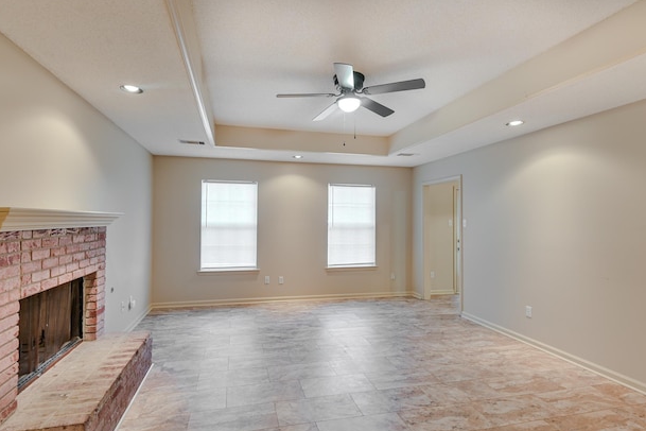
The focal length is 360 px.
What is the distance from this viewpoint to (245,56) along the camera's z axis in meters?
2.93

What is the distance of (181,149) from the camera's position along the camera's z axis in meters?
5.05

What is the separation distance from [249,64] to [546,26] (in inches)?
89.4

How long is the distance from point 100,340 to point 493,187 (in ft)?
14.9

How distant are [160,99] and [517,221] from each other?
13.1 feet

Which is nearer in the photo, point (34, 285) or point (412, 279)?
point (34, 285)

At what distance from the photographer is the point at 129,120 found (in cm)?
360

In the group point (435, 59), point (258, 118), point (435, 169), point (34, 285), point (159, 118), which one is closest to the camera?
point (34, 285)

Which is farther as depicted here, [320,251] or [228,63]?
[320,251]

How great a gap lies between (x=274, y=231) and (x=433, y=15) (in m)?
4.29

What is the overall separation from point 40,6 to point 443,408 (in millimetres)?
3393

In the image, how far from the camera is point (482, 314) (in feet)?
15.6

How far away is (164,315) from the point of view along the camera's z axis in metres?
5.10

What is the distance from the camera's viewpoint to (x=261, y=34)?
258 cm

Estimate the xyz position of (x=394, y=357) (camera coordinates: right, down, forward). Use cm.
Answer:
(71, 142, 357)

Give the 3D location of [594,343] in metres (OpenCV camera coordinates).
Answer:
(2.52, 1.18, 3.26)

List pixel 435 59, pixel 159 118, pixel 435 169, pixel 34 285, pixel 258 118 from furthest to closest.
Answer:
pixel 435 169
pixel 258 118
pixel 159 118
pixel 435 59
pixel 34 285

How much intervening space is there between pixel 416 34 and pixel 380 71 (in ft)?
2.11

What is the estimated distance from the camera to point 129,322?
4362 millimetres

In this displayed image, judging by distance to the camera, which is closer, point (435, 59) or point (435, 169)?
point (435, 59)

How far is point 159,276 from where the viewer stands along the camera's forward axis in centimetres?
557

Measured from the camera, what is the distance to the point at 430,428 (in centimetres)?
234

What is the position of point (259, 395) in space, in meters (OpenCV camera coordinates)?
(-0.50, 1.40, 2.79)
